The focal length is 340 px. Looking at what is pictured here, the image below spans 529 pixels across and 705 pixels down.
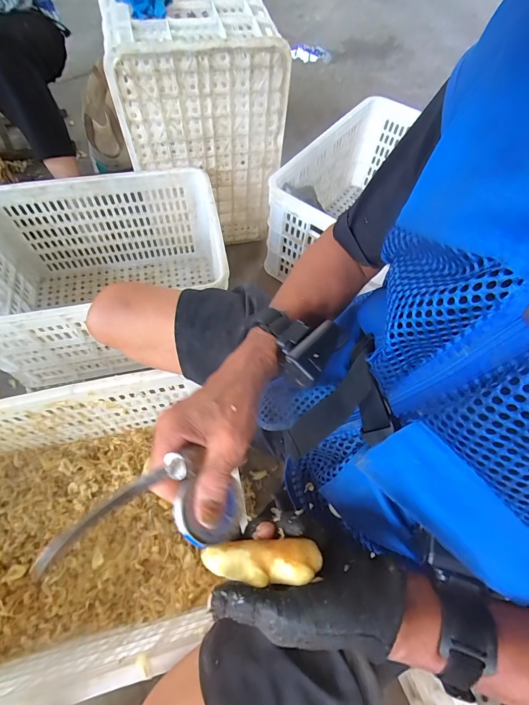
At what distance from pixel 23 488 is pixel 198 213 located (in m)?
0.698

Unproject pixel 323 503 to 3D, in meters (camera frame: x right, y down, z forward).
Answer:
(0.060, 0.154, 0.364)

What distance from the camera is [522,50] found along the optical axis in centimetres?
17.6

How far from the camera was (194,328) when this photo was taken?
0.460 meters

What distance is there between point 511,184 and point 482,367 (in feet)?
0.343

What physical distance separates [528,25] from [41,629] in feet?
2.941

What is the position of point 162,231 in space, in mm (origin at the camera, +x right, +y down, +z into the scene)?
(-270, -321, 875)

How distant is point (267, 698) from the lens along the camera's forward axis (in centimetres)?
30.7

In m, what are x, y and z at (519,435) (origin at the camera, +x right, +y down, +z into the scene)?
(0.132, 0.042, 0.183)

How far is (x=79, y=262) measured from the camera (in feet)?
2.978

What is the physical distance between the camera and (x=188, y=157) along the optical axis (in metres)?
0.748

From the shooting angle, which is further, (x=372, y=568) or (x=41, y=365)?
(x=41, y=365)

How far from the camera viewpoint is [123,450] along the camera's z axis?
708 millimetres

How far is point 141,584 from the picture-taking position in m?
0.615

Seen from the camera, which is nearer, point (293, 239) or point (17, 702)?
point (17, 702)

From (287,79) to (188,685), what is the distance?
3.036ft

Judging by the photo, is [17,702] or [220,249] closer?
[17,702]

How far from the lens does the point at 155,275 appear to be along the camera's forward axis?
0.926 m

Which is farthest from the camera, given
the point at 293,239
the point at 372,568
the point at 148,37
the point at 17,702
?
the point at 293,239

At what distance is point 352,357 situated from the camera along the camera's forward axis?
35.6cm

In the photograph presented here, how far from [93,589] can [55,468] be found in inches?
8.69

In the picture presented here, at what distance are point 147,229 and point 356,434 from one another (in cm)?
77.1

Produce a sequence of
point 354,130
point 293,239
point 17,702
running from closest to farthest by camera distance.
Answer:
point 17,702
point 293,239
point 354,130
